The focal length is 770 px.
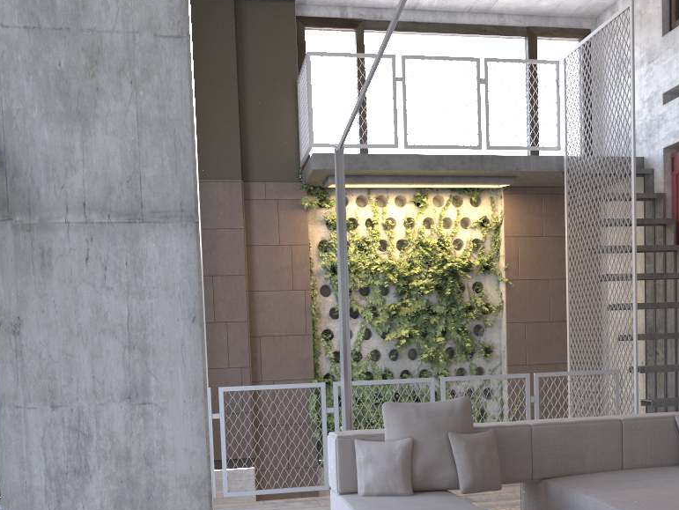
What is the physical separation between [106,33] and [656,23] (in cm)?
816

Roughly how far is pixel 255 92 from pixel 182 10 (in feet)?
24.4

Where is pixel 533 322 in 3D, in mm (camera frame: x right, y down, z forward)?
(2296, 795, 9112)

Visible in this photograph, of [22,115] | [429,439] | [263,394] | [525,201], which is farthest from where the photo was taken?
[525,201]

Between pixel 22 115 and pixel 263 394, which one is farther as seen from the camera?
pixel 263 394

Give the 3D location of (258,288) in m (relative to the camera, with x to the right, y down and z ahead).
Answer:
(-0.90, 0.37, 8.66)

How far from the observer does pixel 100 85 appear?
5.23 ft

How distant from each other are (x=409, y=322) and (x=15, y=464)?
7620 mm

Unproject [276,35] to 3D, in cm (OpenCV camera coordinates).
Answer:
(-69, -236, 904)

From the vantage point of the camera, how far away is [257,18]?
903 cm

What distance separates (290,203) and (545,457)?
16.1 ft

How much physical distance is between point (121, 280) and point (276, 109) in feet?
24.8

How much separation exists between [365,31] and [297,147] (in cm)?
160

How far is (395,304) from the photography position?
8.89m

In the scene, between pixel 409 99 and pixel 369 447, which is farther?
pixel 409 99

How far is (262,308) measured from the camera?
8.65 metres

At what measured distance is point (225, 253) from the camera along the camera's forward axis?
853 centimetres

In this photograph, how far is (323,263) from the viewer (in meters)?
8.88

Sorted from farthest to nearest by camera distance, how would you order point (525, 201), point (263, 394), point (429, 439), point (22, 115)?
1. point (525, 201)
2. point (263, 394)
3. point (429, 439)
4. point (22, 115)

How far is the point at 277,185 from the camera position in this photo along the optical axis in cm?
884

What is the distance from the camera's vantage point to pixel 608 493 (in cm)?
411

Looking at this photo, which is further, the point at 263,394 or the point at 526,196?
the point at 526,196

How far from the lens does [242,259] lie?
8552 millimetres
